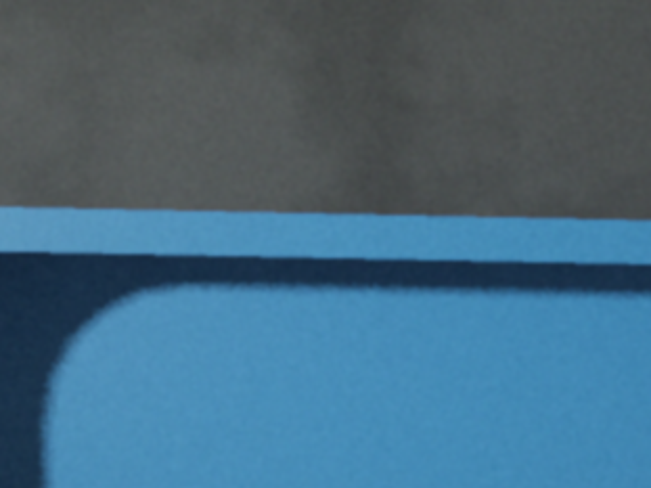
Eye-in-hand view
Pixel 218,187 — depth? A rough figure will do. 16 cm or so.
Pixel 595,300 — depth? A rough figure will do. 15 cm or so.
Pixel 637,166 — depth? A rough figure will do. 15 cm or so.
